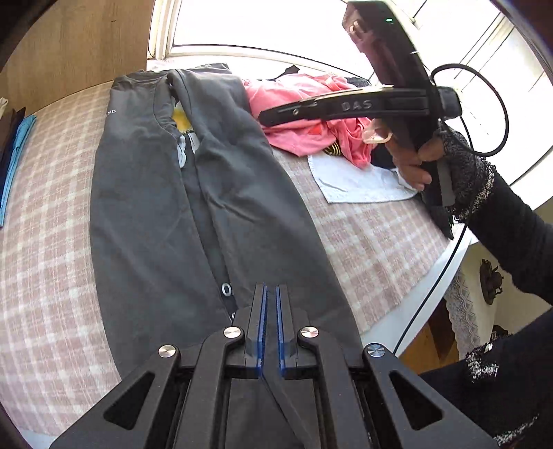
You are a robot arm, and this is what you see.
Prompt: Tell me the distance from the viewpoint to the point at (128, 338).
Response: It's roughly 0.121 meters from the lens.

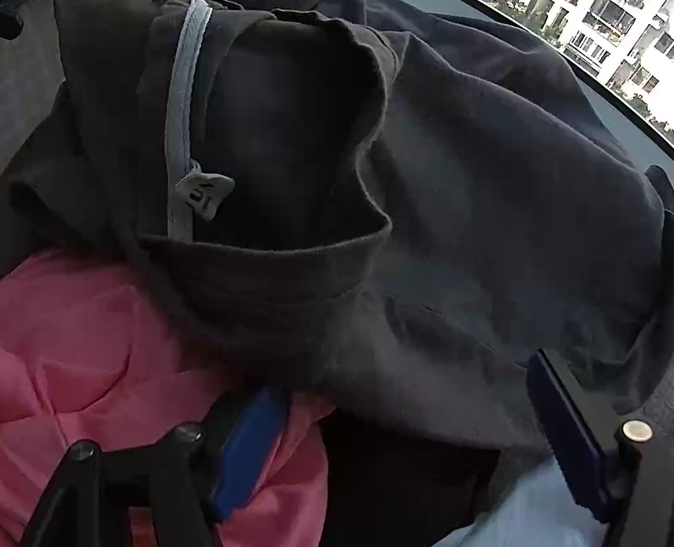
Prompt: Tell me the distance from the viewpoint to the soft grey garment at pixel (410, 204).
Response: It's roughly 0.147 meters from the lens.

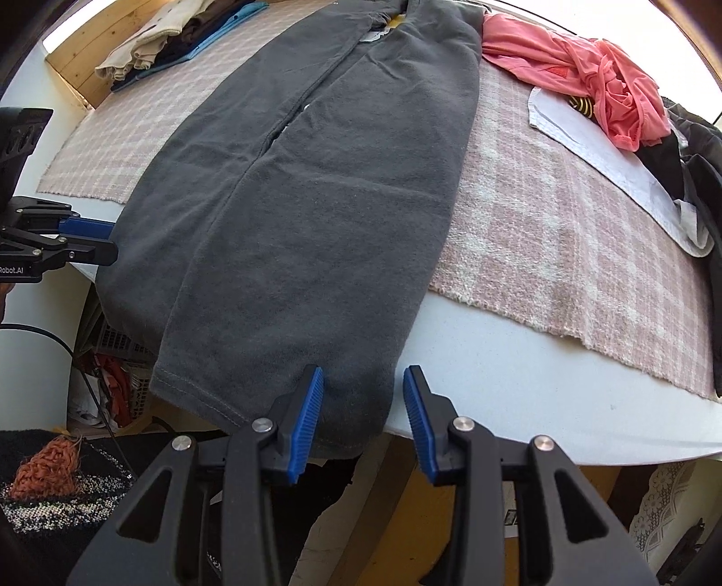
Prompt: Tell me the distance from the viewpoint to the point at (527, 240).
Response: It's roughly 0.137 meters from the lens.

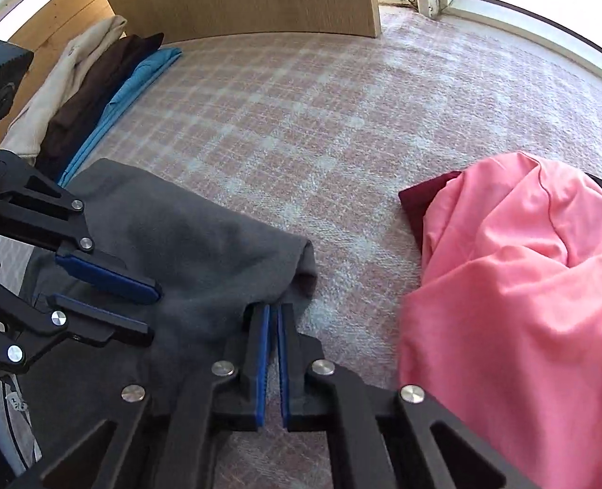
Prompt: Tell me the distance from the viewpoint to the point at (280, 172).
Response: It's roughly 0.181 meters from the lens.

